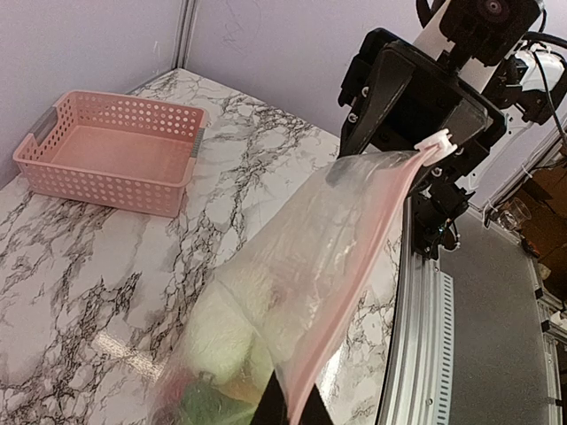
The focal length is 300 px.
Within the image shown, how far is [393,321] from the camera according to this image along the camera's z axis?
45.5 cm

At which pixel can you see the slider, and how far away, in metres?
[440,140], 0.109 metres

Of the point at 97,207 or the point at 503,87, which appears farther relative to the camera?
the point at 97,207

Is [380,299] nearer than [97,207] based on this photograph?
No

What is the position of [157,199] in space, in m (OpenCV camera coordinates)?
(-0.190, -0.027, 0.403)

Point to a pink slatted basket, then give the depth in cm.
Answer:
(115, 155), 47.8 cm

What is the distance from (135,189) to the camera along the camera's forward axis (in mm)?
382

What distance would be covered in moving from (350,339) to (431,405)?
0.184 m

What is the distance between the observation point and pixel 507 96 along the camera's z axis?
21.9 cm

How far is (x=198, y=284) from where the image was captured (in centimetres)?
39.3

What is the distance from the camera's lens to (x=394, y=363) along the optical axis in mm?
406

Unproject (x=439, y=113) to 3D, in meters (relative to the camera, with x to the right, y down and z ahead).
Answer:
(0.087, -0.060, 0.151)

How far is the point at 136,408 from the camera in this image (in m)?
0.266

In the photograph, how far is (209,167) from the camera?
0.537 meters

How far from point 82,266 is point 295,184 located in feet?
1.329

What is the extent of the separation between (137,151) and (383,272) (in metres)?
0.504

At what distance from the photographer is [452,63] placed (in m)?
0.149

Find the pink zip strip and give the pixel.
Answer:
(365, 273)

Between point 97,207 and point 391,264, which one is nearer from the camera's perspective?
point 97,207

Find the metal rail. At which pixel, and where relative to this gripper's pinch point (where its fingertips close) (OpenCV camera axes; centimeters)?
(425,336), offset (23.5, 15.2, 36.0)

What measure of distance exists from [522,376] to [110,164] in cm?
94.0
